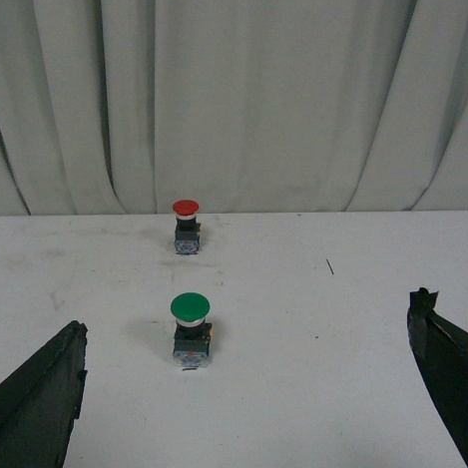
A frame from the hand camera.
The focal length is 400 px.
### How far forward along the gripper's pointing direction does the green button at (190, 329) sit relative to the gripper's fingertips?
21.1 cm

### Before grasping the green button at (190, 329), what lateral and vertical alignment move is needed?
left: 1.7 cm, then down: 20.4 cm

